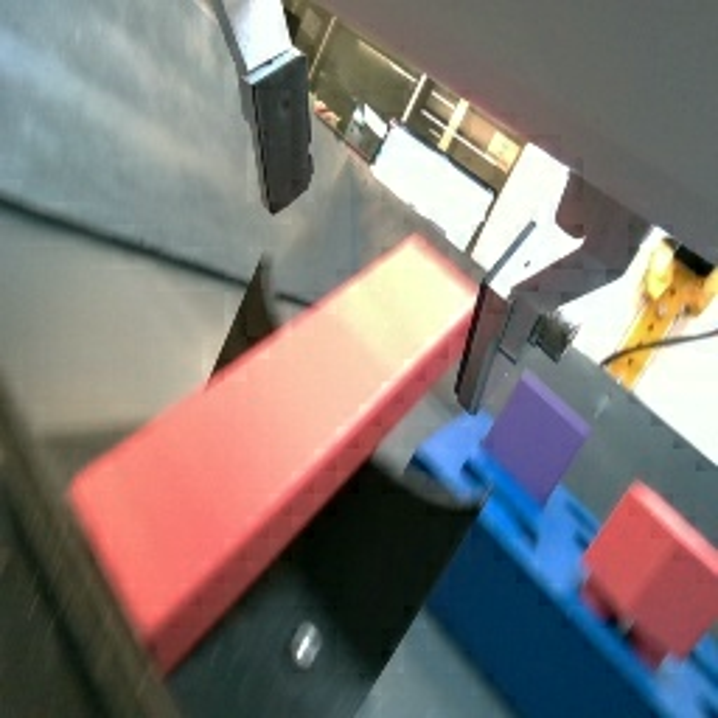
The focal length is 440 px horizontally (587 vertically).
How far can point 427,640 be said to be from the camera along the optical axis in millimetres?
213

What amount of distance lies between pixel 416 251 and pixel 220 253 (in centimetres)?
24.7

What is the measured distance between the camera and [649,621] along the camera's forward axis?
0.208 m

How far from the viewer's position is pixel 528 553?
220 mm

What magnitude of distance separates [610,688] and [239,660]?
0.552ft

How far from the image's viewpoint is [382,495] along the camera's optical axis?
163 mm

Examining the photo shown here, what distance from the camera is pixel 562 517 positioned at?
32.5cm

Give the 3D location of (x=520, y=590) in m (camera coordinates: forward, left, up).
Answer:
(0.211, -0.082, -0.084)

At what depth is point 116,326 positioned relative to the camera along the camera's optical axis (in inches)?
9.39

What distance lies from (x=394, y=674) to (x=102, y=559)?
12.8cm

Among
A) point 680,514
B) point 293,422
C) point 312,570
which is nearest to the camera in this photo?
point 293,422

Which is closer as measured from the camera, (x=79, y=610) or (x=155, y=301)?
(x=79, y=610)

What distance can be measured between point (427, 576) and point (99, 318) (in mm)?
196

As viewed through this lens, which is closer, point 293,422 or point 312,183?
point 293,422

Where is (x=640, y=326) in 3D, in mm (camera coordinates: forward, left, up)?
(559, -374, 31)

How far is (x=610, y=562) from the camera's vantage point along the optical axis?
21.8cm

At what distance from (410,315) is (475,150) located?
143.96 inches

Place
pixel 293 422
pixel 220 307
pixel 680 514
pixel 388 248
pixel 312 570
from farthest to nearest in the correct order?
pixel 388 248
pixel 680 514
pixel 220 307
pixel 312 570
pixel 293 422

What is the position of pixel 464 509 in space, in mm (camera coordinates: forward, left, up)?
(150, -39, -39)

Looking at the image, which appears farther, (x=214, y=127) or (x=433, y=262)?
(x=214, y=127)

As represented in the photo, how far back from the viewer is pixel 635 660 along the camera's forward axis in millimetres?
207

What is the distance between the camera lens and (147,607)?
10.1 cm

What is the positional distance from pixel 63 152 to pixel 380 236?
44.1 centimetres
